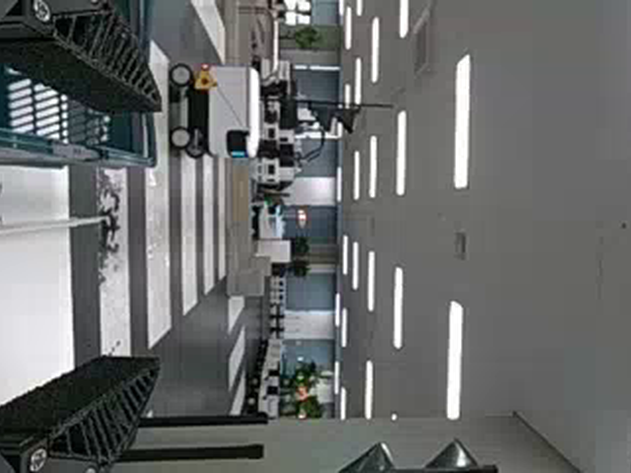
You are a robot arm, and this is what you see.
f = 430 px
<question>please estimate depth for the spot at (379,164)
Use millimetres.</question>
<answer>The depth is 8117 millimetres.</answer>
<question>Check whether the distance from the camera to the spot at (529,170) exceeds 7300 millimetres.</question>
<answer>nope</answer>
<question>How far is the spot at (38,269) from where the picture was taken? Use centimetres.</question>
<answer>About 53 centimetres.</answer>
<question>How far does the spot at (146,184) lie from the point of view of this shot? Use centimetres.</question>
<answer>Around 302 centimetres.</answer>
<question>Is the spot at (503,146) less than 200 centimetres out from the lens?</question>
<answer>nope</answer>
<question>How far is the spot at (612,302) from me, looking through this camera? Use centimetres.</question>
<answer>Roughly 219 centimetres from the viewpoint.</answer>
